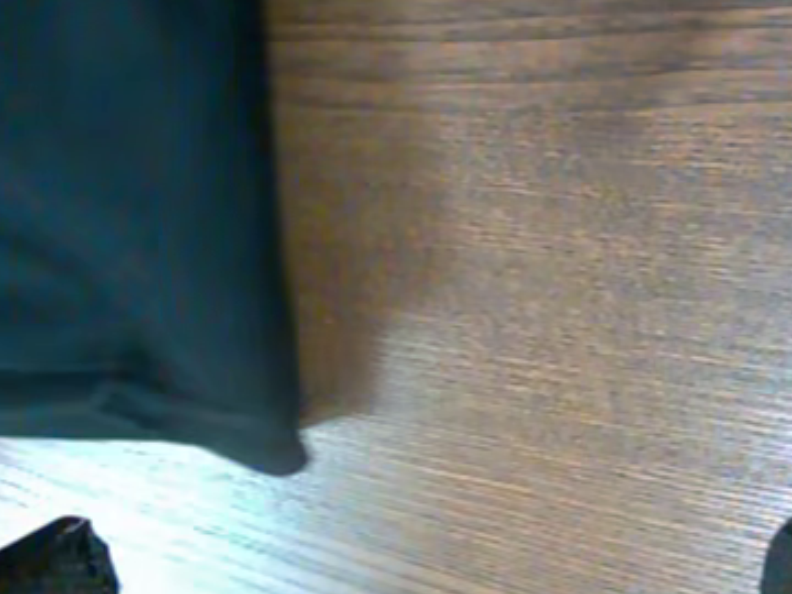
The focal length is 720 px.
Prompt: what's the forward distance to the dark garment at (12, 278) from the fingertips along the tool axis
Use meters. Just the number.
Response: 0.129

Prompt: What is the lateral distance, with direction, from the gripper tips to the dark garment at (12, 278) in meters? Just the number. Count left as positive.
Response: +0.131

